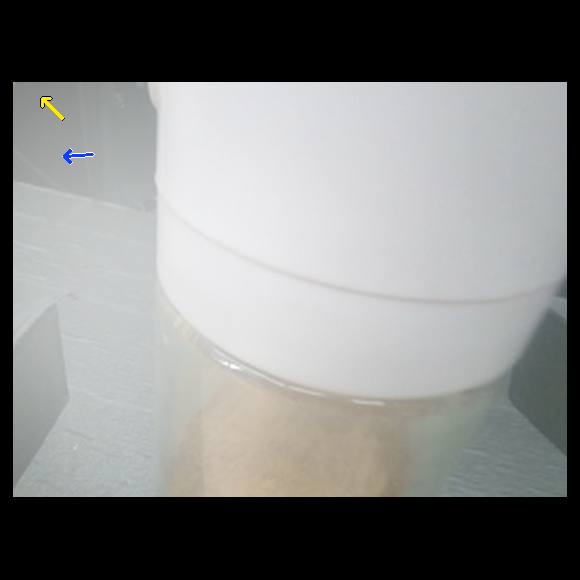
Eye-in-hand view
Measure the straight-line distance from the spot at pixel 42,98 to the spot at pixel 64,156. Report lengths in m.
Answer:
Looks like 0.21 m.
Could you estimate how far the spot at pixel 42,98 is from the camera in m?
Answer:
Around 1.46 m.
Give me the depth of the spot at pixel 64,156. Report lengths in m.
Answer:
Estimated at 1.60 m.
